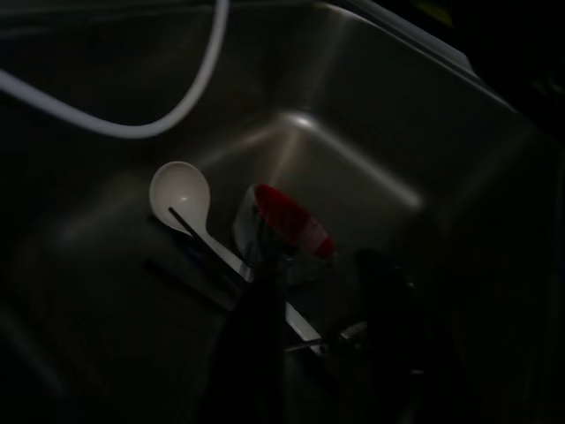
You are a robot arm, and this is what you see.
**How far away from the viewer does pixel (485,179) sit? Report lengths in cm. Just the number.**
46.1

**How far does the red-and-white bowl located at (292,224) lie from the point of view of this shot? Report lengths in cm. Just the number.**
40.6

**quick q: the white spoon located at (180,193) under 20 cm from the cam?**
no

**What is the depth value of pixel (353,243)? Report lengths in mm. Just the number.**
449

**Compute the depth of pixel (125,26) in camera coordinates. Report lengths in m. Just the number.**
0.270

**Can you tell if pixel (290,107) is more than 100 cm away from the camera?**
no

